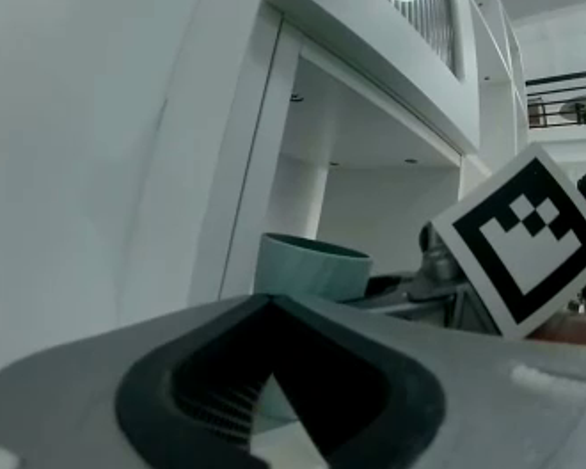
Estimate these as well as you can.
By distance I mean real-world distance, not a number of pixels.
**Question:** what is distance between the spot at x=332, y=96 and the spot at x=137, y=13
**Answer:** About 24.9 centimeters.

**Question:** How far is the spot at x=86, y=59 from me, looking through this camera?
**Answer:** 18.7 centimeters from the camera.

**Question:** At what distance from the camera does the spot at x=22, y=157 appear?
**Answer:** 18.0 centimeters.

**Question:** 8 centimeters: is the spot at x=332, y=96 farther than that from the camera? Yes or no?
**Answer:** Yes

